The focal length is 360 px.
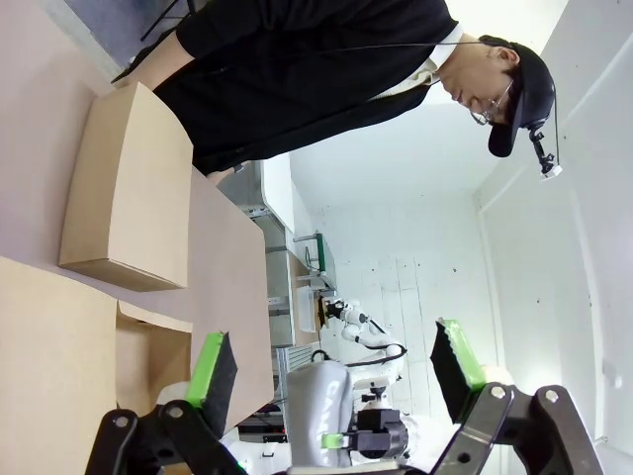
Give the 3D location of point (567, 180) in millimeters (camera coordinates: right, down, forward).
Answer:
(1840, -456, 2154)

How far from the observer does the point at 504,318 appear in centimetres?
311.9

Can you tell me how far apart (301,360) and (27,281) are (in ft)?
7.532

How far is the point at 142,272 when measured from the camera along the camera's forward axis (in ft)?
1.288

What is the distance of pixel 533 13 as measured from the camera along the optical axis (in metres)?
1.829

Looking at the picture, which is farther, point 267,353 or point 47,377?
point 267,353

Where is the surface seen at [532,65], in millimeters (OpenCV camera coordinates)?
(415, -339, 541)

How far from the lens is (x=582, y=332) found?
1988mm

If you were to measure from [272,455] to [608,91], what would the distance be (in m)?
2.581

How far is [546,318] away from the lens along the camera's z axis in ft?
8.031

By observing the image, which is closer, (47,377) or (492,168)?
(47,377)

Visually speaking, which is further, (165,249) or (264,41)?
(264,41)

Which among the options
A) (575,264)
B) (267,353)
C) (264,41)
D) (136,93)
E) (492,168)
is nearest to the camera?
(136,93)

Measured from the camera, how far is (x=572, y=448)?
0.061 meters

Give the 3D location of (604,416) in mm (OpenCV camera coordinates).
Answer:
(1916, 1150, 1608)

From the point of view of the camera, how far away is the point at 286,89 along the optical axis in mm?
610

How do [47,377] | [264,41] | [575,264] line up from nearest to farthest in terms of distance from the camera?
[47,377] < [264,41] < [575,264]

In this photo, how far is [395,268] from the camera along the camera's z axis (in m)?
3.504

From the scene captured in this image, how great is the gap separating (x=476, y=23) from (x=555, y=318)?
7.452ft

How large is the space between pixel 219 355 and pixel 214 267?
72.9 cm

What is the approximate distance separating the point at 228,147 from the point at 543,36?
2.648 metres

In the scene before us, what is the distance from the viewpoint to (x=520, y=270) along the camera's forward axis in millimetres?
2866

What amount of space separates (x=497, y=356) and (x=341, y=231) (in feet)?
6.746
